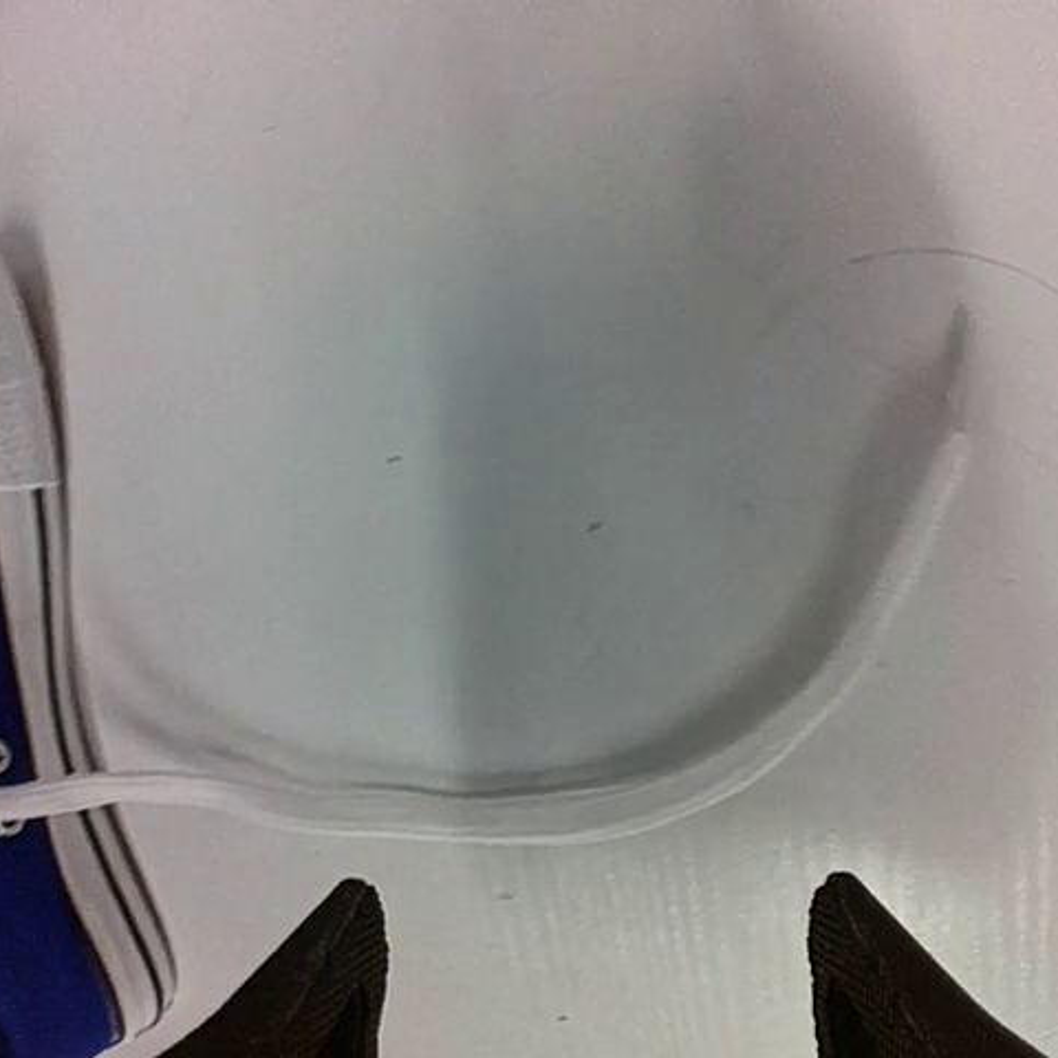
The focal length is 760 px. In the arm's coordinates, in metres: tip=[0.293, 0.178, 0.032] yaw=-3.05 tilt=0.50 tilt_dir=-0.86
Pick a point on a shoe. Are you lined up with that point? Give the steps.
Shoe: at (54, 924)
Going straight down, the gripper lands at: (676, 802)
Offset right in the image ≈ -0.158 m
Offset up in the image ≈ -0.057 m
Image right, in the arm's axes = (cos(yaw), sin(yaw)) = (cos(-3.05), sin(-3.05)) = (-0.996, -0.091)
Image up, in the arm's axes = (-sin(yaw), cos(yaw)) = (0.091, -0.996)
Move = offset right * image right + offset up * image up = -0.158 * (-0.996, -0.091) + (-0.057) * (0.091, -0.996) = (0.152, 0.071) m
Goal = tip + move = (0.293, 0.178) + (0.152, 0.071) = (0.445, 0.249) m
Distance to move = sqrt(0.152^2 + 0.071^2) = 0.168 m
Lined up (within 0.02 m)? 0.168 >= 0.02, so no
